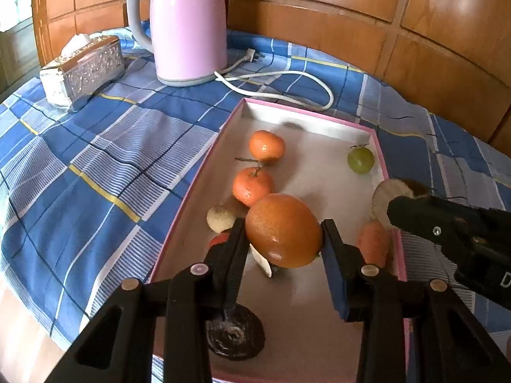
Prompt: If the pink electric kettle and the round orange fruit @ (267, 147) were packed in a box in reverse order from how the photo shows them, which side would the round orange fruit @ (267, 147) be on, left or right?
Response: Left.

Prompt: Would the centre of the photo get closer to the blue checked cloth @ (84, 192) if the blue checked cloth @ (84, 192) were nudged slightly leftward?
Response: No.

Prompt: Sweeping a ruler's edge top-to-bottom across the picture, which object does it meet first, the round orange fruit @ (267, 147) or the pink electric kettle?
Response: The pink electric kettle.

Prompt: Which direction, right or left, should a viewer glance to move from the round orange fruit @ (267, 147) over to the pink electric kettle in this picture?
Response: Left.

